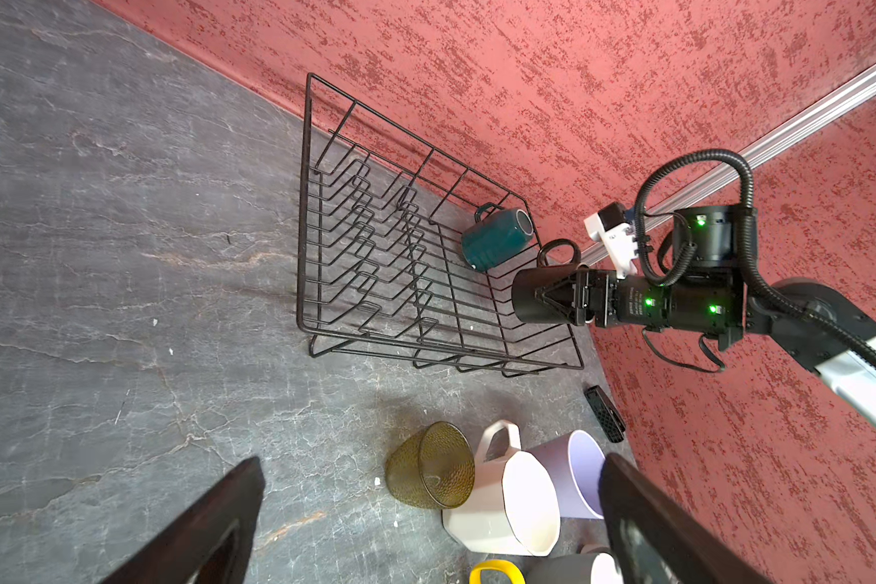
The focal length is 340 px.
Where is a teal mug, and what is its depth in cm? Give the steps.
Position in the image: (497, 239)
Opposite edges: (462, 252), (527, 213)
Apparent span = √((527 - 462)² + (252 - 213)²) = 76 px
Actual span ≈ 13.1 cm
Distance from the camera = focal length × actual span / apparent span = 340 × 13.1 / 76 = 58.6 cm
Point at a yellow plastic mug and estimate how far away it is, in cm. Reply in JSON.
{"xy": [493, 564], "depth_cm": 34.4}
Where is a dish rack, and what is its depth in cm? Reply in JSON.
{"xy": [392, 298], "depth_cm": 49.5}
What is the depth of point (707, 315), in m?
0.345
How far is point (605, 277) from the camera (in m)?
0.407
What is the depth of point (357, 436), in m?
0.377
